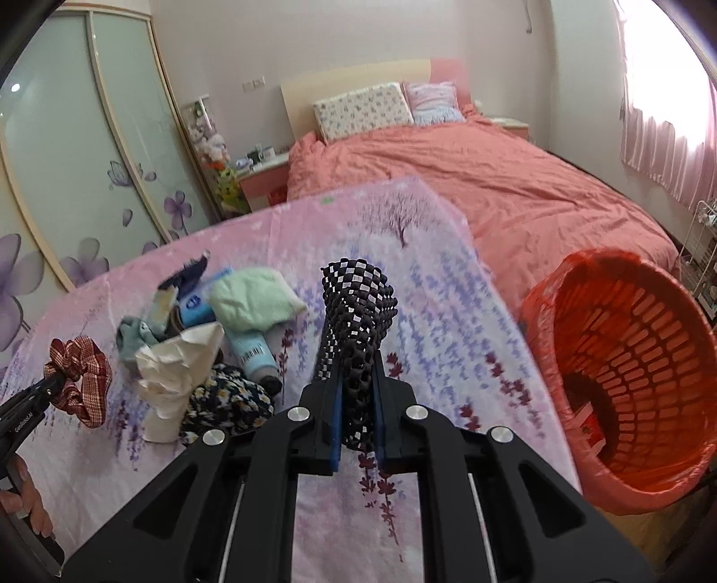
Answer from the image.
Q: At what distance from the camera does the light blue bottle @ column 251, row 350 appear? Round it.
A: 19 cm
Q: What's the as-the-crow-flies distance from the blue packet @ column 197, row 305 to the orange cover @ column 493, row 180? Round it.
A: 107 cm
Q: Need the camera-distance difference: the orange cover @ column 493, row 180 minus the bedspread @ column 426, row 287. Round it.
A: 70 cm
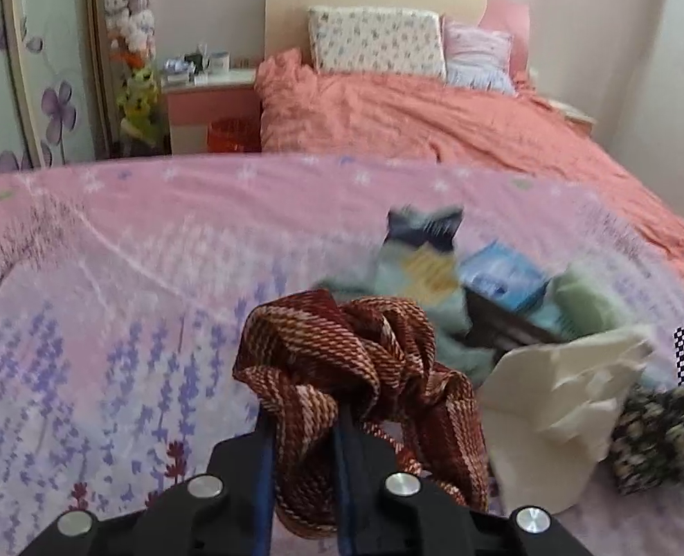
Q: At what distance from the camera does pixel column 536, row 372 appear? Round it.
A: 18 cm
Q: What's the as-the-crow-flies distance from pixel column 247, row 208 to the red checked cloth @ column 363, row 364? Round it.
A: 25 cm
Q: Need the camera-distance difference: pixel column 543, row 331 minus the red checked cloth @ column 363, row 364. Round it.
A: 11 cm
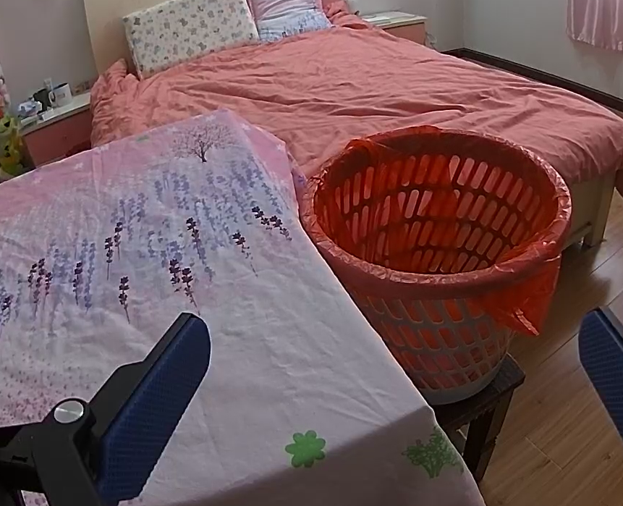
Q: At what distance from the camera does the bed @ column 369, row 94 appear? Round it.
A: 136 cm
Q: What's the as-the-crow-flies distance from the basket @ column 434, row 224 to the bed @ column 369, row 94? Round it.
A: 91 cm
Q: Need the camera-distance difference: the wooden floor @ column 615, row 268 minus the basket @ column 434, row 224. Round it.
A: 60 cm
